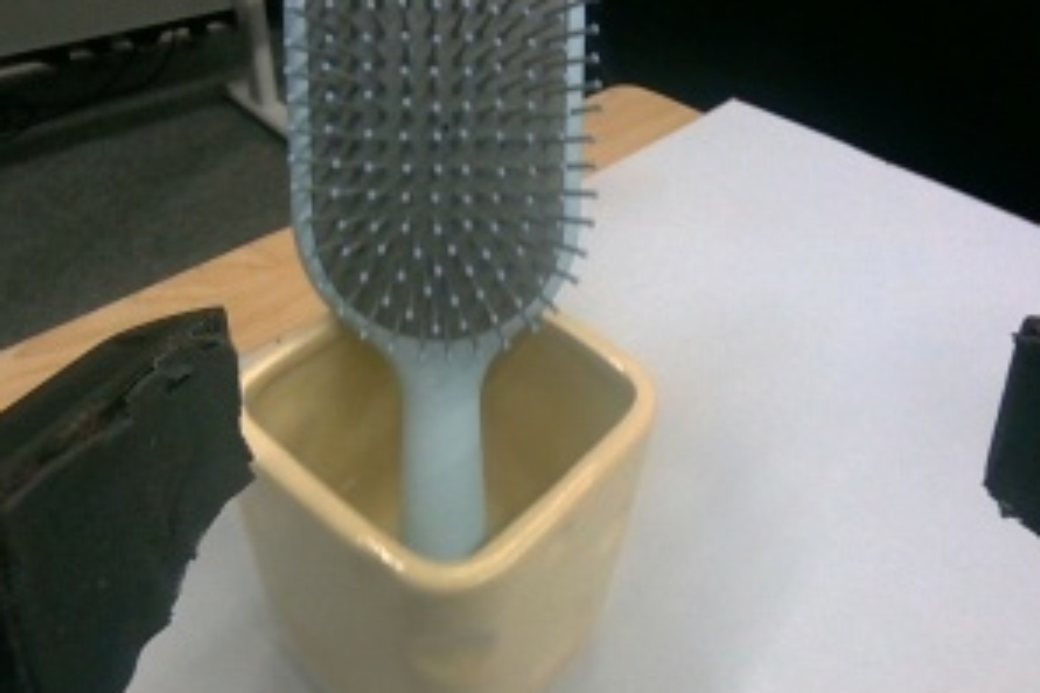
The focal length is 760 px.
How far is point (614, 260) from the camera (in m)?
0.412
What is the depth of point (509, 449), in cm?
24.4
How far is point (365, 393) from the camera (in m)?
0.216
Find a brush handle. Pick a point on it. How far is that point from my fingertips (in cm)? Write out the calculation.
Where the fingertips would meet: at (607, 362), depth ≈ 11.4 cm
Brush handle: at (442, 379), depth ≈ 19.2 cm
Forward = object depth - fingertip depth = 19.2 - 11.4 = 7.8 cm
Right of the fingertips ≈ -3.5 cm
Down from the fingertips ≈ 0.9 cm
Total distance = √(forward² + right² + down²) = √(7.8² + (-3.5)² + 0.9²) = 8.6 cm
